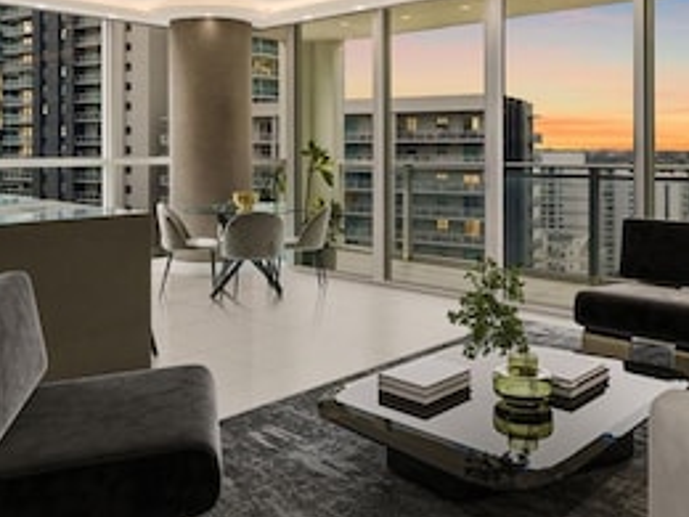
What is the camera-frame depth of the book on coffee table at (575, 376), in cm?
306.2
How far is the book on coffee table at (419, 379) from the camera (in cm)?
295.7
